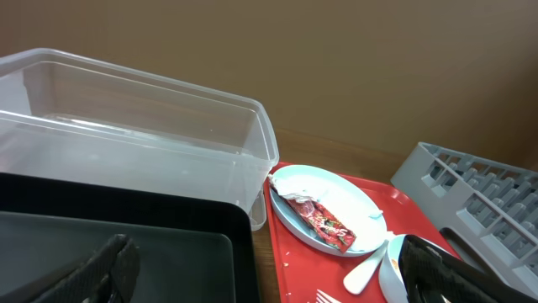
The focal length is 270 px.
### how to center the jaws on the red tray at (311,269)? left or right, up or down, how much
(Unit: cm) Tell me briefly.
4.9 centimeters right and 18.9 centimeters down.

### Along the line the hand is pointing, how far ahead of the fingertips does the red tray lie in cm? Tell me briefly.
15.3 centimeters ahead.

